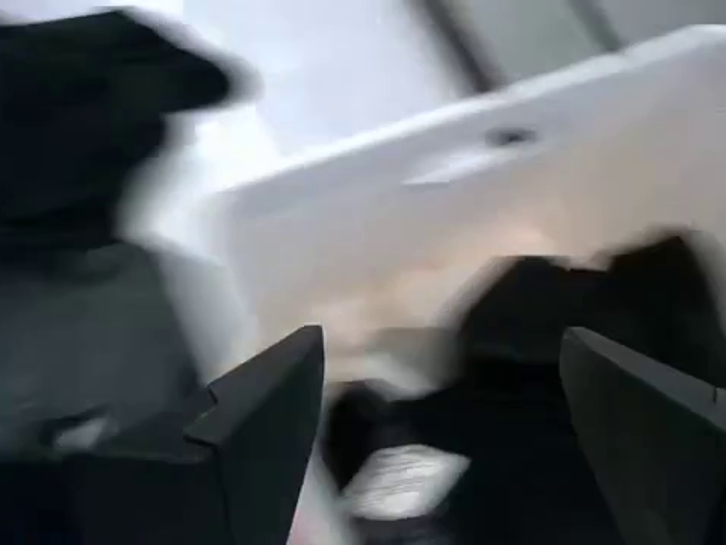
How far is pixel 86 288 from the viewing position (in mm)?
357

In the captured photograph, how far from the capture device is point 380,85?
456 millimetres

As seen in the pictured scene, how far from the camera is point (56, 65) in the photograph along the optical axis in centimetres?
36.8

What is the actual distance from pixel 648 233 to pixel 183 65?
378 millimetres

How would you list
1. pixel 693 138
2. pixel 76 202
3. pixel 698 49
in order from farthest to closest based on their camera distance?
pixel 76 202 → pixel 693 138 → pixel 698 49

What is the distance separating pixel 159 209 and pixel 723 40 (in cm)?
37.5

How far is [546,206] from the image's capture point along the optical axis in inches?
13.64

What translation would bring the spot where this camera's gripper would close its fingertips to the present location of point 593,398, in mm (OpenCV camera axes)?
(25, 5, -19)

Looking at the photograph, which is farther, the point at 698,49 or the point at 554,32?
the point at 554,32

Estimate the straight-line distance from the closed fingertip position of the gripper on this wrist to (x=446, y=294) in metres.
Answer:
0.253

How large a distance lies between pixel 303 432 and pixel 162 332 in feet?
0.932

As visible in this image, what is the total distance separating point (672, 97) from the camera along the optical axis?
259 millimetres

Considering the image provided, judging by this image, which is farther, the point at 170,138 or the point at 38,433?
the point at 170,138

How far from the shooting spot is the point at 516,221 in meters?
0.343

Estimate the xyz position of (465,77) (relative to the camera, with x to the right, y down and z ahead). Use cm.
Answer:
(10.1, -19.1, 47.4)

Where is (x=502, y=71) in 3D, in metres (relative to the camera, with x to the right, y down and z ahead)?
(0.141, -0.201, 0.481)

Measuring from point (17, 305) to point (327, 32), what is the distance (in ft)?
1.118

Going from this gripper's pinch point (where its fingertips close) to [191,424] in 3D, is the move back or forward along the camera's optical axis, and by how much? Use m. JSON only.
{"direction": "back", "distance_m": 0.044}

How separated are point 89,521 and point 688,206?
0.349 m

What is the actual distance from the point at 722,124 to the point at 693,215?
5.9 cm

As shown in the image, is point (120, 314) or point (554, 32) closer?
point (120, 314)

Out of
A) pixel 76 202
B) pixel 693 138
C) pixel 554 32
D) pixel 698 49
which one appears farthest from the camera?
pixel 554 32

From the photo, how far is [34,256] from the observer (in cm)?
34.4

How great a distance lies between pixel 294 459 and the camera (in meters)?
0.085

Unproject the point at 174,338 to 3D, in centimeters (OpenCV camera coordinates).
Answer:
(-12.7, 4.5, 34.3)

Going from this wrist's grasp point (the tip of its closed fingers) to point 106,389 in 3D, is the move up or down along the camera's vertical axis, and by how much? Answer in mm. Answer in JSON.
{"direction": "down", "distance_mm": 58}

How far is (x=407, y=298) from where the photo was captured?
352mm
